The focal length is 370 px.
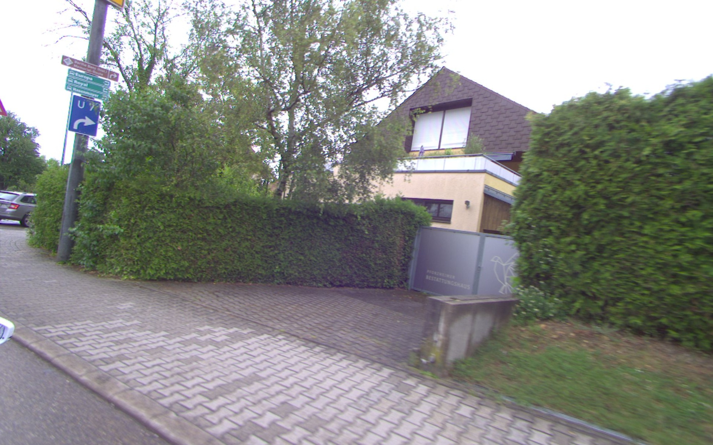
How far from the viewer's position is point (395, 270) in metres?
10.1

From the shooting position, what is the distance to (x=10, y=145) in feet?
148

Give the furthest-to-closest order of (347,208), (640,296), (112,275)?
1. (347,208)
2. (112,275)
3. (640,296)

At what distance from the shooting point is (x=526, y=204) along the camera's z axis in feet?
16.2

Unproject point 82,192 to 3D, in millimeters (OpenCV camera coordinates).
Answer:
(-5496, -768, 7305)

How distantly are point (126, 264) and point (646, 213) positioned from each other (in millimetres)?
8001

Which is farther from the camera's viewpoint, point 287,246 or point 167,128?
point 287,246

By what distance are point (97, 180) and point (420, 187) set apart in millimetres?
9715

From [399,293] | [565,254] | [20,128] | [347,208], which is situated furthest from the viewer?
[20,128]

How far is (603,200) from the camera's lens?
424 cm

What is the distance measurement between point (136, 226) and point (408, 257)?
6.77 m

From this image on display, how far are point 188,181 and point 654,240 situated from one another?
7.44 meters

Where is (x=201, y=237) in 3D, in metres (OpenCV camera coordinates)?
(-3.14, 0.10, 7.33)

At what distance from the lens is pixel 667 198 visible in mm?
3790

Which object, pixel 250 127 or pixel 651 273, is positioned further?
pixel 250 127

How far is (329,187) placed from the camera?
698 centimetres

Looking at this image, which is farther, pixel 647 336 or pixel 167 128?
pixel 167 128

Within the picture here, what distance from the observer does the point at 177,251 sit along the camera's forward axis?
7139 millimetres

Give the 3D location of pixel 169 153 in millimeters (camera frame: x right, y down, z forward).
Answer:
(-3633, -1470, 7058)

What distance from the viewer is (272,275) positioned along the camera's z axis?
8257 millimetres

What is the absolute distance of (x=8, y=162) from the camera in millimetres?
49096

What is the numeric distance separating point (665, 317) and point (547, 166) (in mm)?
2051

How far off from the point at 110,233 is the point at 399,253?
6.68 m
